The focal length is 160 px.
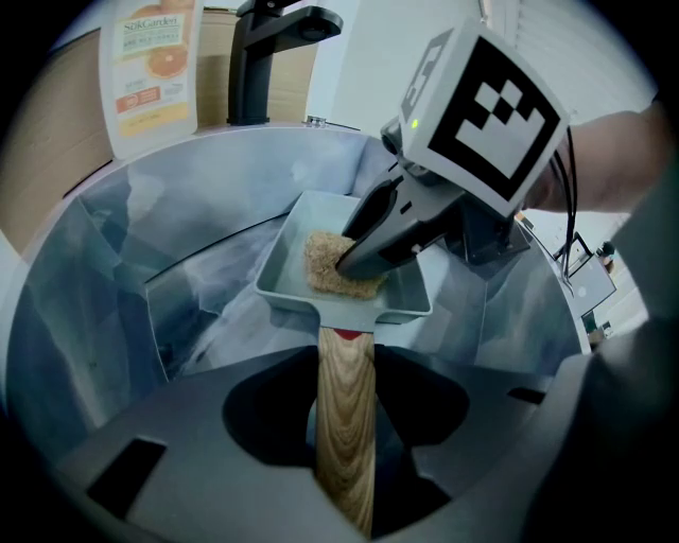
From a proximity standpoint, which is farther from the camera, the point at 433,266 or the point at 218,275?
the point at 433,266

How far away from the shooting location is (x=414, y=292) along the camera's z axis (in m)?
0.166

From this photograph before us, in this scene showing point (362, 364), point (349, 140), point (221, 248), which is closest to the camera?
point (362, 364)

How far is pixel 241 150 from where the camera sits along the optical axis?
0.133m

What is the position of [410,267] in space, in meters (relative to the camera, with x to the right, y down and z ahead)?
(0.082, -0.001, 0.186)

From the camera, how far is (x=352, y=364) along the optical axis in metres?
0.092

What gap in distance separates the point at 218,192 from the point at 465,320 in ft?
1.130

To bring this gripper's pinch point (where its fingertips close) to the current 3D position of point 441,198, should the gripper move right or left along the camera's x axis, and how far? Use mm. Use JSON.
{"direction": "right", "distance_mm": 41}

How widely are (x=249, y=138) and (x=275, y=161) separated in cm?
4.6

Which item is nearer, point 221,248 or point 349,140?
point 221,248

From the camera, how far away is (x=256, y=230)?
8.59 inches

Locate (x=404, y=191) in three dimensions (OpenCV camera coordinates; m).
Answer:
(0.043, -0.054, 0.101)

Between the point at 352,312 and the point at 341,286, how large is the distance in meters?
0.050

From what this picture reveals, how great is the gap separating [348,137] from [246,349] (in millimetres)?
327

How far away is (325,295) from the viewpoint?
17.0cm

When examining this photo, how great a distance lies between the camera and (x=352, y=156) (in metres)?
0.267

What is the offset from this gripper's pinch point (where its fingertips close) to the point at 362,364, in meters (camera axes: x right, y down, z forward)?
(0.004, 0.008, -0.017)

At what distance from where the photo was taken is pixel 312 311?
14.1 centimetres

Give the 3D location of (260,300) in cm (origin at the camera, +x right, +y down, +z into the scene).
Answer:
(-8.5, 3.3, 15.3)

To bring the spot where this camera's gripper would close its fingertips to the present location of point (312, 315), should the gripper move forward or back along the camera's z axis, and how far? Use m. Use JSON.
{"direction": "forward", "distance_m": 0.043}

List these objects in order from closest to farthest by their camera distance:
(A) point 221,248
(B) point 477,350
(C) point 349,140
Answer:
(B) point 477,350 → (A) point 221,248 → (C) point 349,140

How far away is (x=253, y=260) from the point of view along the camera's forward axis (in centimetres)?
18.4

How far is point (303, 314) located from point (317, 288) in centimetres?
3.2

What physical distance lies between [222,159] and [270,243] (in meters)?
0.118

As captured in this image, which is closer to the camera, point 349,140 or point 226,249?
point 226,249

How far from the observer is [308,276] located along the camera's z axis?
168 mm

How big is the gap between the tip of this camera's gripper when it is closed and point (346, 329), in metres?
0.011
